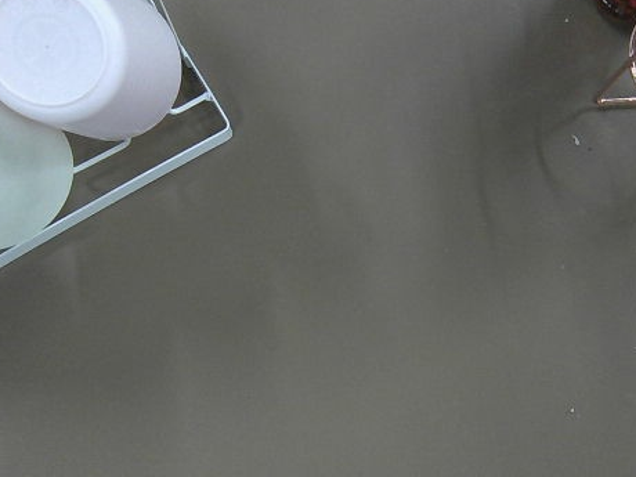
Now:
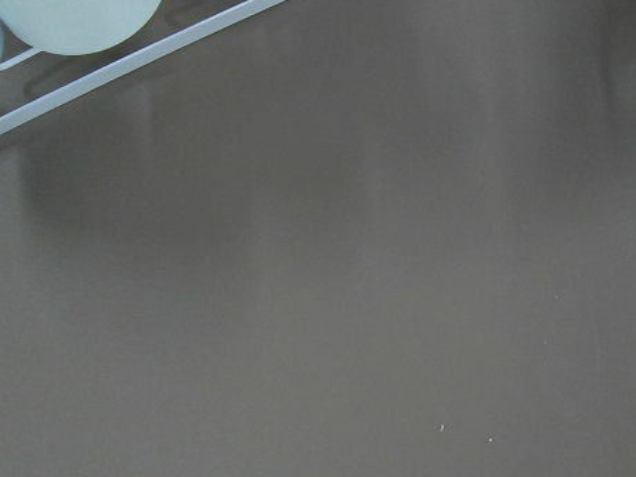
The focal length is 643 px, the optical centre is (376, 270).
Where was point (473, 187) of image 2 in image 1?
[372, 310]
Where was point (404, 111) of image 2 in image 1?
[305, 247]
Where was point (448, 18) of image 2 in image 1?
[338, 161]
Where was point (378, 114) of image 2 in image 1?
[281, 252]
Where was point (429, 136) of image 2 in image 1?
[329, 267]
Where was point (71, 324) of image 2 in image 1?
[13, 470]
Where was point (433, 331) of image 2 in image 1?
[345, 445]
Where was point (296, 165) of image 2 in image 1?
[211, 305]
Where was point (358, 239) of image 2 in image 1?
[271, 367]
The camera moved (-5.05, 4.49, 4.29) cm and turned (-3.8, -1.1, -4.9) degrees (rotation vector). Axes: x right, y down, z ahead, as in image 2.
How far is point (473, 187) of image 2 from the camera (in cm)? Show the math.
Match in image 1: (372, 310)
Lens distortion: small
Corrected for the turn = (372, 310) rotated by (3.8, 1.1, 4.9) degrees = (383, 267)
Disparity in x = 383 - 473 = -90 px
Pixels from centre = 383 - 376 = 7 px
Depth = (focal length * move right - pixels from centre * move ahead) / disparity = (643 * (-5.05) - 7 * 4.29) / (-90) = (-3247.15 - 30.03) / (-90) = -3277.18 / (-90) = 36.4 cm
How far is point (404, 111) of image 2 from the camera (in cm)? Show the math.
Match in image 1: (305, 247)
Lens distortion: small
Corrected for the turn = (305, 247) rotated by (3.8, 1.1, 4.9) degrees = (321, 199)
Disparity in y = 199 - 111 = 88 px
Pixels from centre = 199 - 270 = -71 px
Depth = (focal length * move down - pixels from centre * move ahead) / disparity = (643 * 4.49 - (-71) * 4.29) / 88 = (2887.07 - (-304.59)) / 88 = 3191.66 / 88 = 36.3 cm
